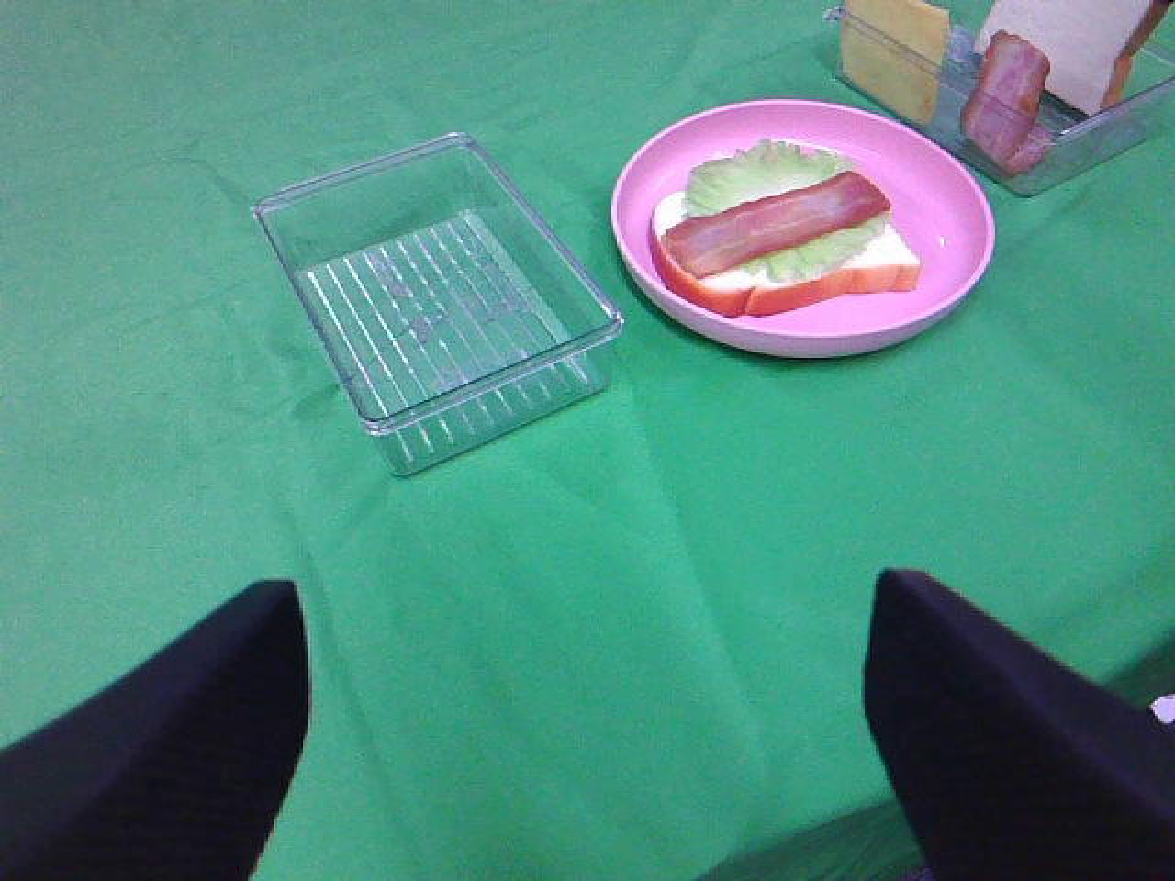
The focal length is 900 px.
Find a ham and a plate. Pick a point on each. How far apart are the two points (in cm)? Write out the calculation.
Ham: at (711, 243), depth: about 49.7 cm
Plate: at (944, 221), depth: about 52.8 cm
Difference in the image plane: about 14.0 cm
Depth difference = 52.8 - 49.7 = 3.1 cm
Total distance = sqrt(difference in the image plane^2 + depth difference^2) = sqrt(14.0^2 + 3.1^2) = 14.3 cm
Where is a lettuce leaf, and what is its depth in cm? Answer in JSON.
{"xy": [777, 166], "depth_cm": 54.4}
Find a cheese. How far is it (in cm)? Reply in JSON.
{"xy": [891, 63], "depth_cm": 60.4}
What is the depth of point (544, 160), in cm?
60.3
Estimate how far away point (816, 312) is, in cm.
49.5
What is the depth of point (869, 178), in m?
0.56
